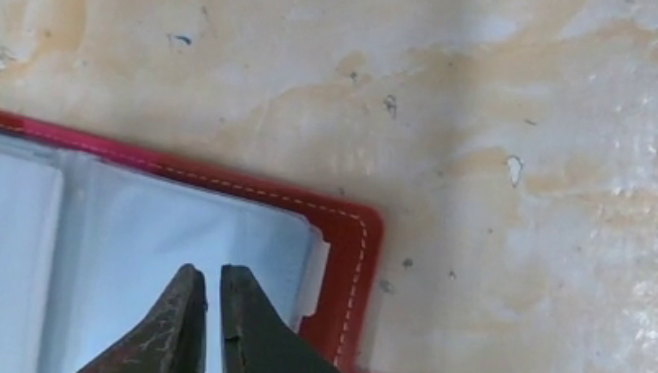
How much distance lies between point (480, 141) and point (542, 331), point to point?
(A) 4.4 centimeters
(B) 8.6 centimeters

A

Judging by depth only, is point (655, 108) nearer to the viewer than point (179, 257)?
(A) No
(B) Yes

B

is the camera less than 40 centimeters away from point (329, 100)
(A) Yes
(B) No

A

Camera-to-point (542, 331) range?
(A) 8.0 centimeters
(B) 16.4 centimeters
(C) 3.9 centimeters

B

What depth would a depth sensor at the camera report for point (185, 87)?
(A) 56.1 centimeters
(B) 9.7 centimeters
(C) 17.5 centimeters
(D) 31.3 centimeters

C

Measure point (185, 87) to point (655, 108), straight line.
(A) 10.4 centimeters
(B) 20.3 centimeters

A

